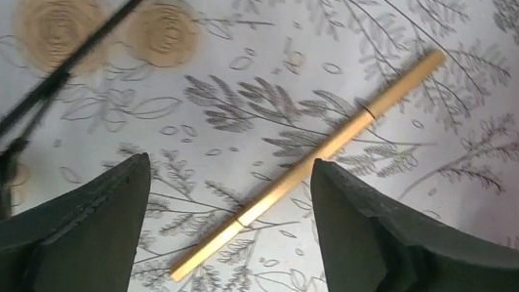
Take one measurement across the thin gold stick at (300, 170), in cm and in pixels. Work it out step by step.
True size ≈ 15.6 cm
Edges: (172, 276), (443, 53)
Size in the image = √((443 - 172)² + (276 - 53)²) = 351 px
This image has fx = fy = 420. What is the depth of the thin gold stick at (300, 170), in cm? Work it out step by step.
Depth = focal length × true size / size in the image = 420 × 15.6 / 351 = 18.7 cm
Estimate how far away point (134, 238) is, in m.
0.14
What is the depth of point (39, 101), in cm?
17.5
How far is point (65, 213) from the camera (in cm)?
9.3
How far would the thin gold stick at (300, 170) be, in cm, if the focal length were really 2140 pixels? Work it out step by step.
Depth = focal length × true size / size in the image = 2140 × 15.6 / 351 = 95.1 cm
